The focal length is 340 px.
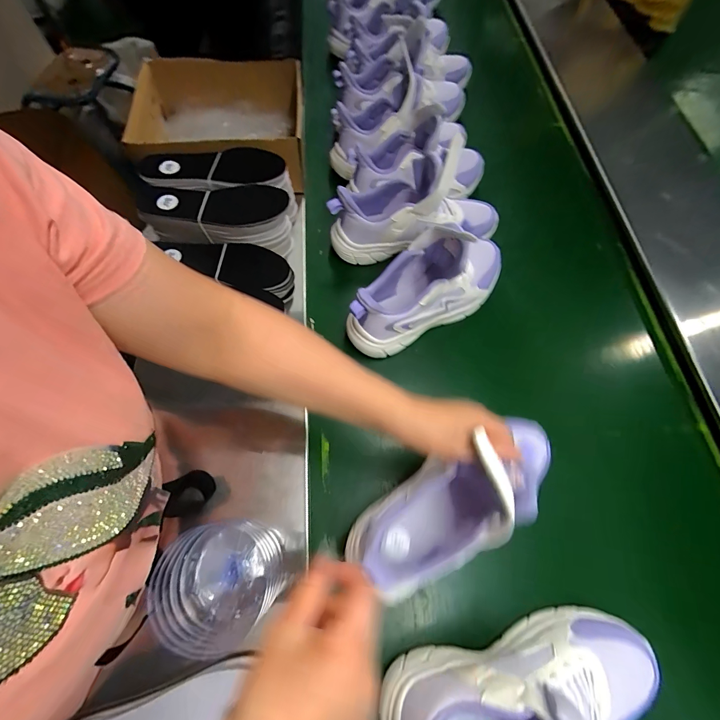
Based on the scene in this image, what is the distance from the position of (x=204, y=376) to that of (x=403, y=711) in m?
0.35

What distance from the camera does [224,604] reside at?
366mm

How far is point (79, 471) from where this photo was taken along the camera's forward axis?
0.18 meters

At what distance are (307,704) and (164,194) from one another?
0.57 metres

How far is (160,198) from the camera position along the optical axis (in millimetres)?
474

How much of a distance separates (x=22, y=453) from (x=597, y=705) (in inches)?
19.03

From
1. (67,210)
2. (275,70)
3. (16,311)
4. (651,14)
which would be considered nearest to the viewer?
(16,311)

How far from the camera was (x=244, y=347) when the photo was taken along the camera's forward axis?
28.5cm

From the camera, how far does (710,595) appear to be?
1.216 ft

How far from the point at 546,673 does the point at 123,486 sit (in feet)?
1.25

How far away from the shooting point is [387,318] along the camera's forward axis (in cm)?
44.7

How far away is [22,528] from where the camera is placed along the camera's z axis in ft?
0.54

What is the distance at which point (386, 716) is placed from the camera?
1.039ft

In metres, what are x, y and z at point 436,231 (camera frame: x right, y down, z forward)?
(0.097, -0.163, 0.431)

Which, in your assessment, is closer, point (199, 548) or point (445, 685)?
point (445, 685)

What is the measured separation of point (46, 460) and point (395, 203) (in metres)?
0.53

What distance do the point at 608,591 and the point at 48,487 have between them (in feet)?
1.84

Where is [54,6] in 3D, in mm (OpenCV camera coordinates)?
(-1473, -1704, 1630)

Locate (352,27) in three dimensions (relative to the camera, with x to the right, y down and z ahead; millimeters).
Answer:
(-14, -642, 654)

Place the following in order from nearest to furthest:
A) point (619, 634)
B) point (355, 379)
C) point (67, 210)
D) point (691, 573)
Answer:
point (67, 210), point (355, 379), point (619, 634), point (691, 573)

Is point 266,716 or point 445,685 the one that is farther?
point 445,685

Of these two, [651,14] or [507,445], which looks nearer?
[507,445]

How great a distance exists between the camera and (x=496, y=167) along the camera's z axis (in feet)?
2.07
